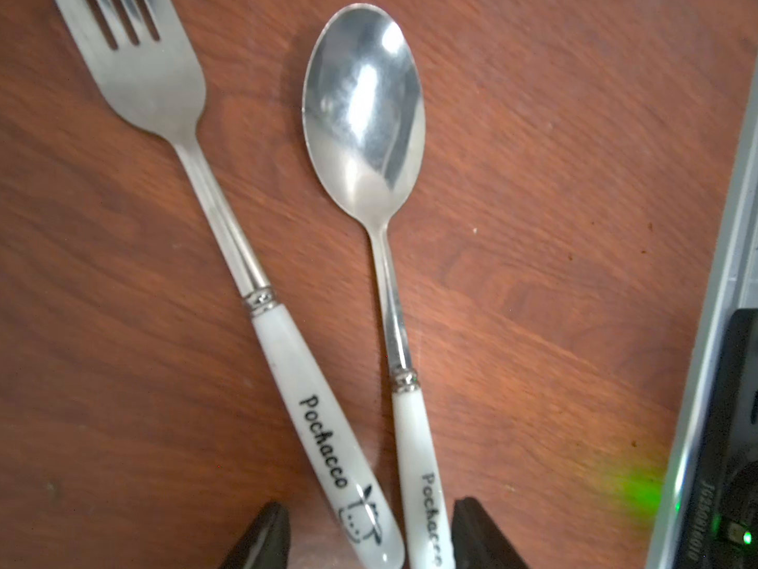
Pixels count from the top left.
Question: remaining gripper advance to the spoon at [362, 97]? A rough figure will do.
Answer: 0.05 m

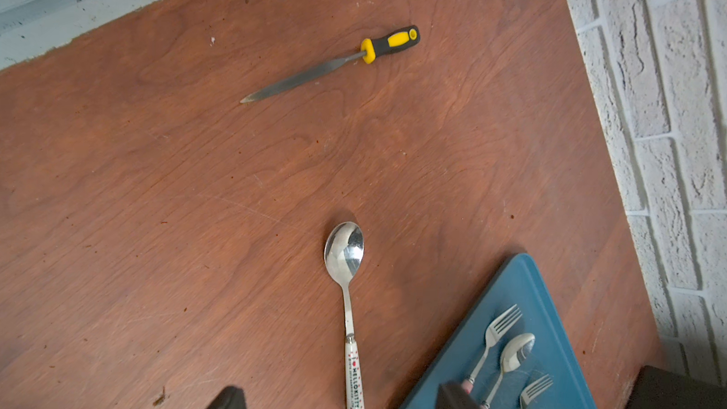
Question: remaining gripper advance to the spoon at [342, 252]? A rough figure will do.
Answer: 0.15 m

